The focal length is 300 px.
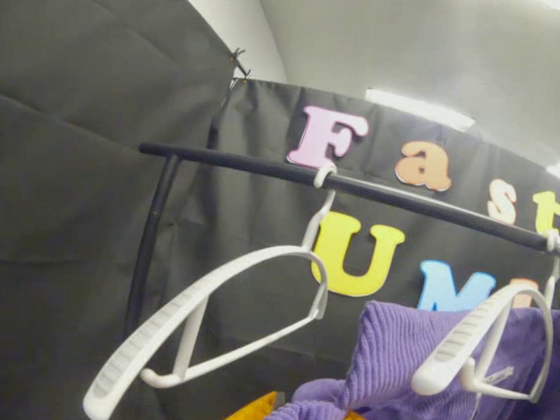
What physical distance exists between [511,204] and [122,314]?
1.618m

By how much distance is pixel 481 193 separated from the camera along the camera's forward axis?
1074mm

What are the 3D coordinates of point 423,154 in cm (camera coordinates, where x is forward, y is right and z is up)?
(115.8, 61.8, 29.1)

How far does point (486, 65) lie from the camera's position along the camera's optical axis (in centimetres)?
181.0

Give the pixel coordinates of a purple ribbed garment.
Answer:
[391,365]

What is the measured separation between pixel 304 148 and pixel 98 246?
2.807 feet

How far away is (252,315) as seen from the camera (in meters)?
0.896

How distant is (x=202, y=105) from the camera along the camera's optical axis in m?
1.101

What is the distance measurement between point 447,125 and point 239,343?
1.392 meters

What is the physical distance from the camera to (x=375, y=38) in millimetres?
2095

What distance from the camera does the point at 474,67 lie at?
6.300 ft

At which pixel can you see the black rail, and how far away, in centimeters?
(414, 205), 29.2 centimeters

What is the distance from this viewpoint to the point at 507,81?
1.844 metres

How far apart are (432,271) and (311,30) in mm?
2498

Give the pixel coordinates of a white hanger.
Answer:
(478,339)

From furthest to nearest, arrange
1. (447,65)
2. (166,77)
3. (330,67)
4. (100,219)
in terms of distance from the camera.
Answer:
(330,67) → (447,65) → (166,77) → (100,219)

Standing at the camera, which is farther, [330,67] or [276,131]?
[330,67]

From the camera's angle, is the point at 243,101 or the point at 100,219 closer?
the point at 100,219

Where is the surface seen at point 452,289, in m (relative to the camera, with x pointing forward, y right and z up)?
(0.941, 0.659, -0.327)

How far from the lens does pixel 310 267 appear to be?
3.274ft
